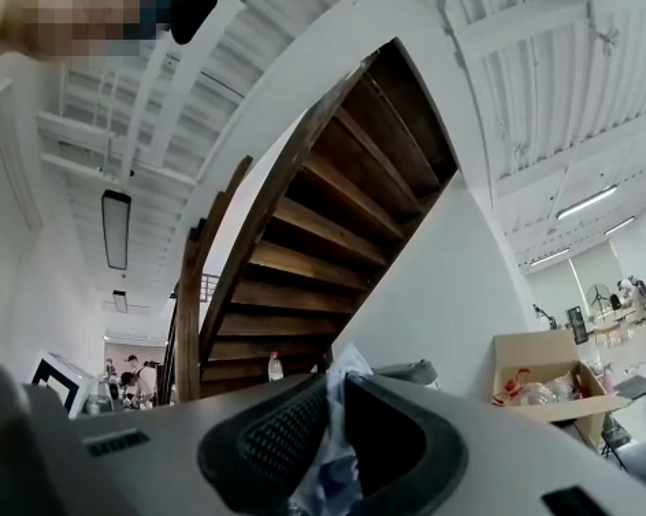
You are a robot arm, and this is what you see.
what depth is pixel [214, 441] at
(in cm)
It's about 4.3 cm away.
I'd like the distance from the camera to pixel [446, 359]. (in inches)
The depth is 51.6 in.
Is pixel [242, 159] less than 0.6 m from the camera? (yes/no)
no
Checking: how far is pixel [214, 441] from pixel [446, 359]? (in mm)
I'd say 1748 mm.
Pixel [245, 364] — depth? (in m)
1.609 m from the camera.
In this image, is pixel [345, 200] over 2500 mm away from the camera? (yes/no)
no
